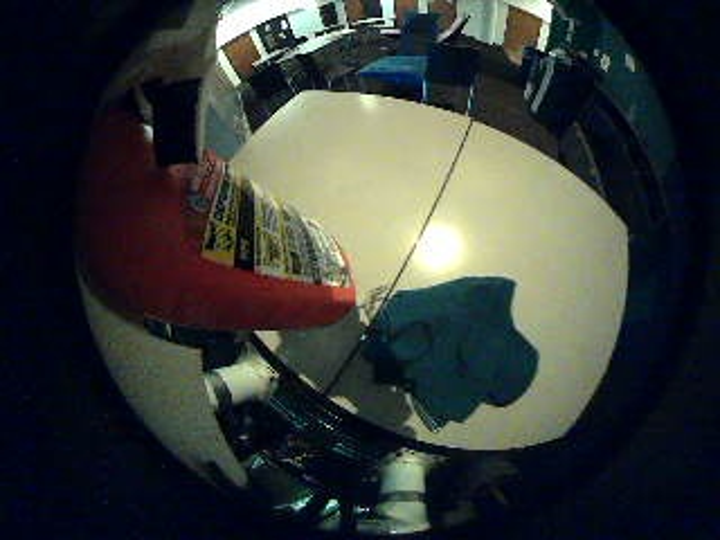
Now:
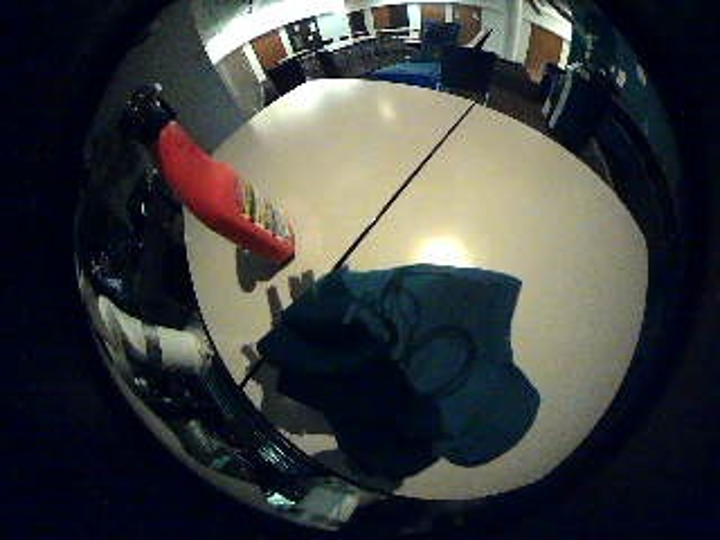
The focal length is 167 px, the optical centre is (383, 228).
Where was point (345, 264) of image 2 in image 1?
[399, 282]
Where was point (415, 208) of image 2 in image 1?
[441, 233]
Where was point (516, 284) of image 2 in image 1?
[513, 283]
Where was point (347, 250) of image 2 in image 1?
[398, 274]
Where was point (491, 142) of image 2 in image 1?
[489, 163]
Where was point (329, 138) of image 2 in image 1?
[352, 168]
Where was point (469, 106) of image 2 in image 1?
[467, 124]
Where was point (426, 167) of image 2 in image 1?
[443, 196]
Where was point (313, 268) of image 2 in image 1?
[376, 289]
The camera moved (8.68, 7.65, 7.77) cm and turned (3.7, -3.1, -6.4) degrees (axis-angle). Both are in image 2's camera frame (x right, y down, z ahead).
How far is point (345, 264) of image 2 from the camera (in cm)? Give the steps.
Match in image 1: (399, 282)
Lens distortion: small
With the camera's turn undone = (399, 282) rotated by (-3.7, 3.1, 6.4) degrees = (402, 297)
Parallax in x = 402 - 345 = 57 px
Pixels from centre = 402 - 383 = 19 px
Depth = (focal length · move right - pixels from centre · move ahead) / parallax = (167 · 8.68 - 19 · 7.77) / 57 = (1449.56 - 147.63) / 57 = 1301.93 / 57 = 22.8 cm
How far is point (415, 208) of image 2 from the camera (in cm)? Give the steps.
Match in image 1: (441, 233)
Lens distortion: small
With the camera's turn undone = (441, 233) rotated by (-3.7, 3.1, 6.4) degrees = (450, 251)
Parallax in y = 251 - 208 = 43 px
Pixels from centre = 251 - 228 = 23 px
Depth = (focal length · move down - pixels from centre · move ahead) / parallax = (167 · 7.65 - 23 · 7.77) / 43 = (1277.55 - 178.71) / 43 = 1098.84 / 43 = 25.6 cm
